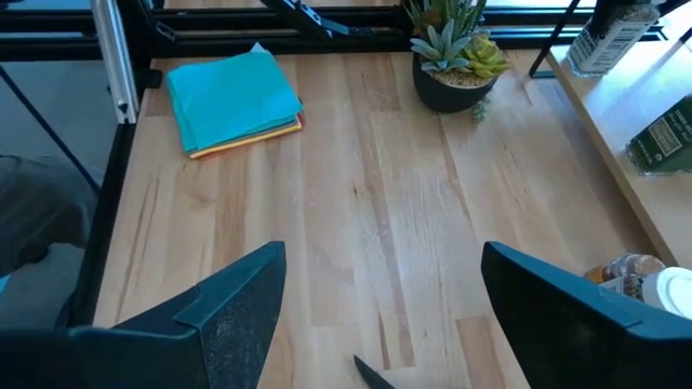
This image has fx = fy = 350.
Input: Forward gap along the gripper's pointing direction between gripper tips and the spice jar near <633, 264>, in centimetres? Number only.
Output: 16.2
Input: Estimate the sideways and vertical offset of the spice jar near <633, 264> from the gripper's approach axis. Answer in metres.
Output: 0.229 right, 0.104 down
